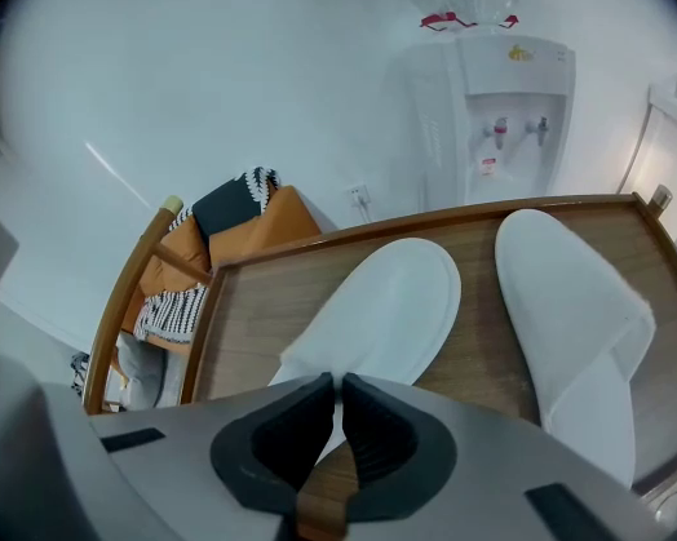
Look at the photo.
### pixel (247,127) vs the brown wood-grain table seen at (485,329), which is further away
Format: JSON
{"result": "pixel (247,127)"}

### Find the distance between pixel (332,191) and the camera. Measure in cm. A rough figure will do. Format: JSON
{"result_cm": 79}

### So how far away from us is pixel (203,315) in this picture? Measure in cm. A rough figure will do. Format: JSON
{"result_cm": 26}

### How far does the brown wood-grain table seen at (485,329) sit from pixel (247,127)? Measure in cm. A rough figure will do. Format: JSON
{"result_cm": 84}

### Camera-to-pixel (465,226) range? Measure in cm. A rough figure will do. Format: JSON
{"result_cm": 18}

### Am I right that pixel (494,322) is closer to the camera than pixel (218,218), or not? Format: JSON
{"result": true}

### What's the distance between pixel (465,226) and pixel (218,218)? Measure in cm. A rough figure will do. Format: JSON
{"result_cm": 98}

